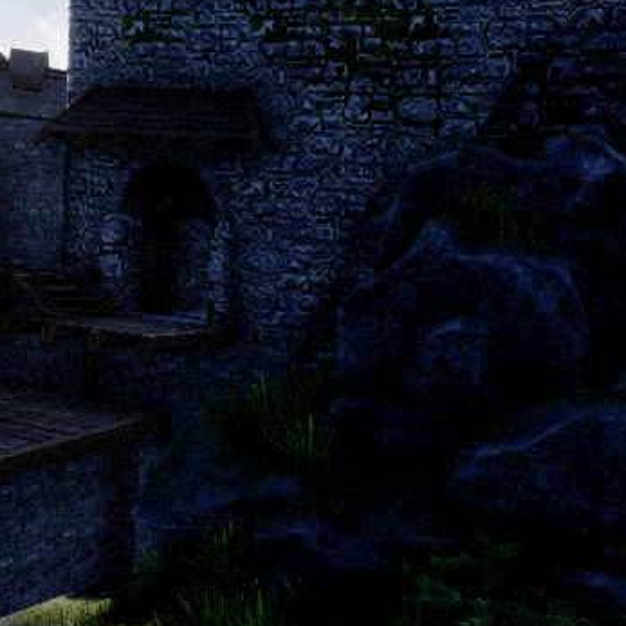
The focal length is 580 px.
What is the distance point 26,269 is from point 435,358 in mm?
12526

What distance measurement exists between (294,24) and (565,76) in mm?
6109

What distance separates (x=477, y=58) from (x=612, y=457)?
890cm

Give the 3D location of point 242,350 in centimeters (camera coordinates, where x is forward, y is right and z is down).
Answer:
(1421, -156, 96)

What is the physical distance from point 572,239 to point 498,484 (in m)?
4.16

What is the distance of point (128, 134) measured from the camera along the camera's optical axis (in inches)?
571

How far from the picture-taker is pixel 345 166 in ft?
43.0

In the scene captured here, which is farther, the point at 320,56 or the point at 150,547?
the point at 150,547

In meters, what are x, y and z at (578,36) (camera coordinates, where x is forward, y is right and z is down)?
(10.83, 5.14, -5.28)

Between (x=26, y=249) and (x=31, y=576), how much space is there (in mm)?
8473

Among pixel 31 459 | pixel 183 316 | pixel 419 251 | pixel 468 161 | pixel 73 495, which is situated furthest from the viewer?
pixel 183 316

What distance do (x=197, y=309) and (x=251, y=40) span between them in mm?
8366

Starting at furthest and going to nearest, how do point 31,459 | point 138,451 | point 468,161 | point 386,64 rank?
1. point 138,451
2. point 386,64
3. point 31,459
4. point 468,161

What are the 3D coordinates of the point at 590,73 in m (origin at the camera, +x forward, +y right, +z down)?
(10.52, 5.27, -4.50)

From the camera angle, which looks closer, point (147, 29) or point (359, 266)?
point (359, 266)

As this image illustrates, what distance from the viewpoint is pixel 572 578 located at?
589 cm

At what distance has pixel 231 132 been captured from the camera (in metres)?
13.5

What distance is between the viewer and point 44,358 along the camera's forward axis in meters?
16.9

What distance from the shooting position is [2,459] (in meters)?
11.1

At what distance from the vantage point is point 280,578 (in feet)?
24.1

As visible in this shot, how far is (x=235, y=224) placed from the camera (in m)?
14.3

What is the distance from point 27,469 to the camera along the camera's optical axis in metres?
11.6

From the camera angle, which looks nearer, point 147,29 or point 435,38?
point 435,38
